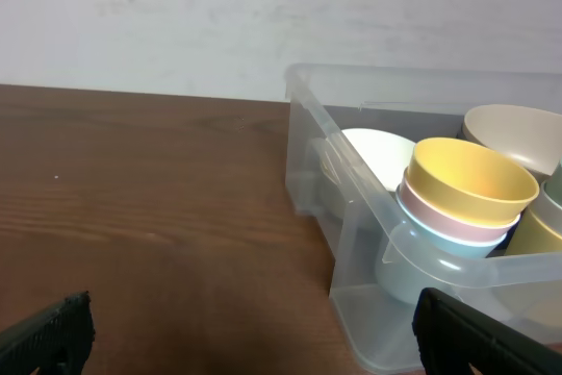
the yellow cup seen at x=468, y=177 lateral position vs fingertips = Right 15.8 cm.
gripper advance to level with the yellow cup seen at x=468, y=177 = 14.7 cm.
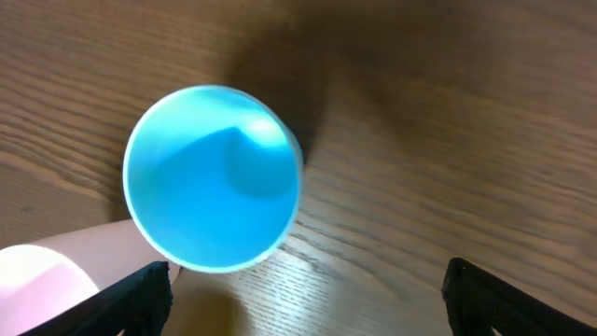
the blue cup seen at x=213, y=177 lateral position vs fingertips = Left 5.4 cm.
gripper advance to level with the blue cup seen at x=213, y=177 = 9.8 cm.
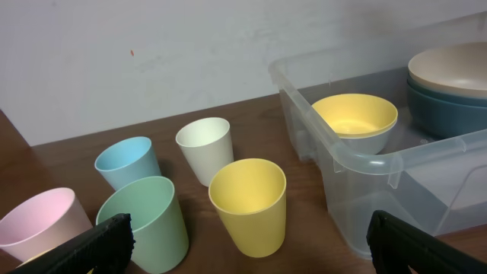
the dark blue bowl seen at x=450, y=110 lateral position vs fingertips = Right 25.3 cm.
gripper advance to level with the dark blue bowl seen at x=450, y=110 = 21.5 cm.
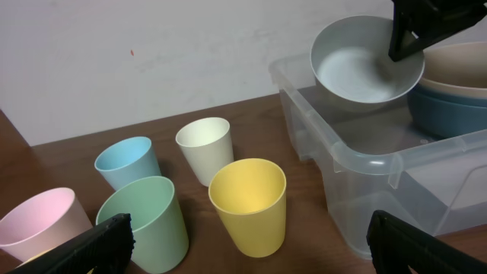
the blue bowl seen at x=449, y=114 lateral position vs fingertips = Right 25.4 cm.
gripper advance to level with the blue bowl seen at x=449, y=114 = 21.6 cm.
